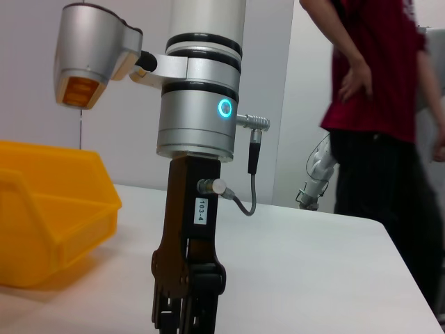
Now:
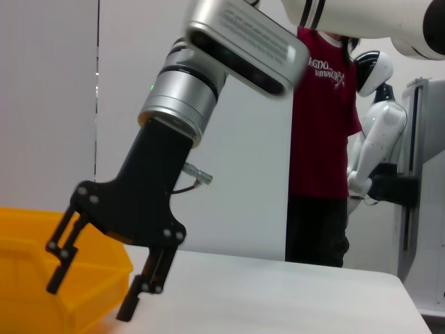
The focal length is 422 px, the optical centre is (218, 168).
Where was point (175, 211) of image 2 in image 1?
hidden
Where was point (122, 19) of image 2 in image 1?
out of view
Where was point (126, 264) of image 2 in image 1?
[114, 200]
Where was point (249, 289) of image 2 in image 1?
[237, 230]
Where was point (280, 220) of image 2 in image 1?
[270, 165]
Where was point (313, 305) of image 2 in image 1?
[299, 247]
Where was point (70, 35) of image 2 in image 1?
out of view
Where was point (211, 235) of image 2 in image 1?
hidden
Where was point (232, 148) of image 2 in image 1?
hidden
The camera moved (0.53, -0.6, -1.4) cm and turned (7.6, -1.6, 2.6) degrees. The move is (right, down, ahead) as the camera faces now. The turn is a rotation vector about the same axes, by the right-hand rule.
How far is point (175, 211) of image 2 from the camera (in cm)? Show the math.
Same point in image 1: hidden, so can't triangulate
Estimated depth ≈ 86.1 cm
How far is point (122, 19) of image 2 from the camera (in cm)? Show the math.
Same point in image 1: out of view, so can't triangulate
Estimated depth ≈ 85.0 cm
